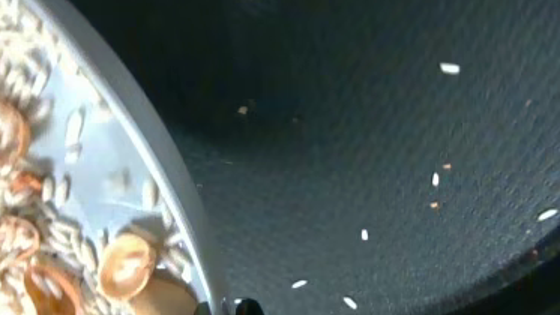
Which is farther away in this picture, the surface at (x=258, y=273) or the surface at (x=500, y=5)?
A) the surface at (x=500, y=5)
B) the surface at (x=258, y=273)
B
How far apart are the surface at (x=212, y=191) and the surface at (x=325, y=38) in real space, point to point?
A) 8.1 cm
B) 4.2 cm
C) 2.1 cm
A
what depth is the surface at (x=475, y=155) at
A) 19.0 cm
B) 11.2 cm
A
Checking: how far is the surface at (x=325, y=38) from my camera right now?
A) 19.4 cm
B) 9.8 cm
A
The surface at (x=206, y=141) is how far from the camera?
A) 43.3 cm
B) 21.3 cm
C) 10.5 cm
B
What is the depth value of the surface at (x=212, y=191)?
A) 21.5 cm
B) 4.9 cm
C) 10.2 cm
A
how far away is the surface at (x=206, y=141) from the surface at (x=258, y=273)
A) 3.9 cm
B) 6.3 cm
B
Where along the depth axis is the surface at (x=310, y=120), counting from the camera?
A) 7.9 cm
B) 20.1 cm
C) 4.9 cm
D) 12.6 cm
B
